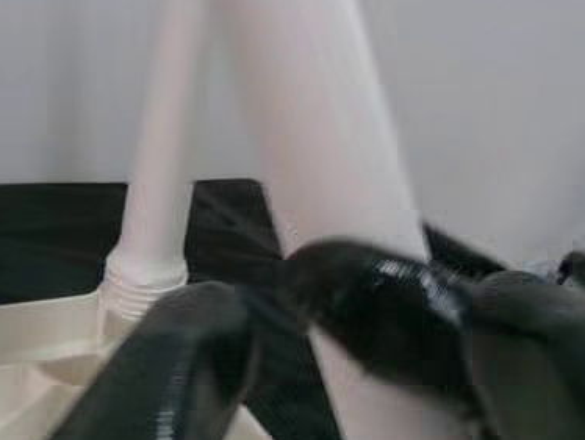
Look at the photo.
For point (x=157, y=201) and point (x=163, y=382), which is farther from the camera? point (x=157, y=201)
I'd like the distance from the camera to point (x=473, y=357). 95 millimeters
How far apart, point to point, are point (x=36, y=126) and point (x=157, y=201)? 242 millimeters
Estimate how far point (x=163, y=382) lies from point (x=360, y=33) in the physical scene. 120 millimeters
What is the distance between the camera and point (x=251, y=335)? 88 millimeters
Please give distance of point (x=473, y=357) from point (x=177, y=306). 45 millimeters
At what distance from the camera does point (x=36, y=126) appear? 563 millimeters
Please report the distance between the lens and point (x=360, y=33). 162 millimeters
